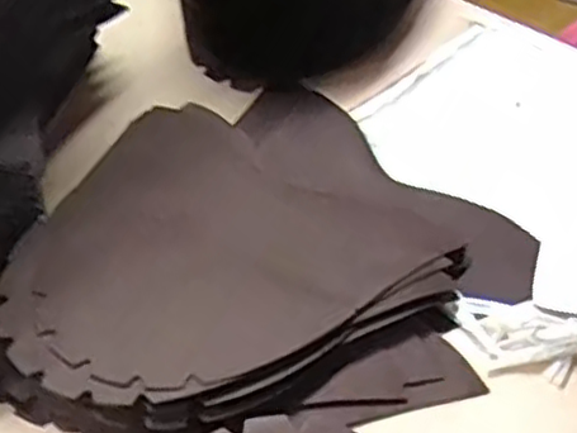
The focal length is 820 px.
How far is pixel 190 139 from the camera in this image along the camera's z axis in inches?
23.61

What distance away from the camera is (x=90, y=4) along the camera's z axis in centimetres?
61.3

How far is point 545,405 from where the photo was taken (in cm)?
48.6

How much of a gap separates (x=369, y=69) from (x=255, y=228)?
262 mm

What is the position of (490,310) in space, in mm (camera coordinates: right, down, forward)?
(124, 58, 515)

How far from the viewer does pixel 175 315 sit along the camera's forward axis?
1.575ft

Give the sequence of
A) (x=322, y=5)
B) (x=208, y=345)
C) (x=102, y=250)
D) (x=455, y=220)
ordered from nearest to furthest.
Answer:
(x=208, y=345)
(x=102, y=250)
(x=455, y=220)
(x=322, y=5)

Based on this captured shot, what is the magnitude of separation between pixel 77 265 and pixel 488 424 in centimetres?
25.9

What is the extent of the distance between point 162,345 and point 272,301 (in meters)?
0.070

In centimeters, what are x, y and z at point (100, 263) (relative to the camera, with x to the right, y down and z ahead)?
(-11.6, 2.9, 50.1)

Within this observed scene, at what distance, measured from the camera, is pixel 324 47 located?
682 millimetres

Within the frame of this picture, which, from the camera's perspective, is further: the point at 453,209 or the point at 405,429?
the point at 453,209

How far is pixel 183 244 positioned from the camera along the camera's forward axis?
529 millimetres

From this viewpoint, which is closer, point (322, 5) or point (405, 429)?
point (405, 429)

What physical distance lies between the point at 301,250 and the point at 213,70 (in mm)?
237

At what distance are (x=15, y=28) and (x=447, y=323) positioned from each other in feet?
1.110

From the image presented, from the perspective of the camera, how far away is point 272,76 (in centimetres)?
68.0

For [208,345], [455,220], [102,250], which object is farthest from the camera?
[455,220]

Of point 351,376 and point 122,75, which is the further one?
point 122,75

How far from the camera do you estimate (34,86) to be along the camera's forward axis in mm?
546

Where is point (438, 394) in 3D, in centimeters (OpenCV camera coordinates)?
(8.7, 10.4, 48.6)

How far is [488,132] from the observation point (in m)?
0.703

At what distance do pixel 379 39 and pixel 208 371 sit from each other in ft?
1.325
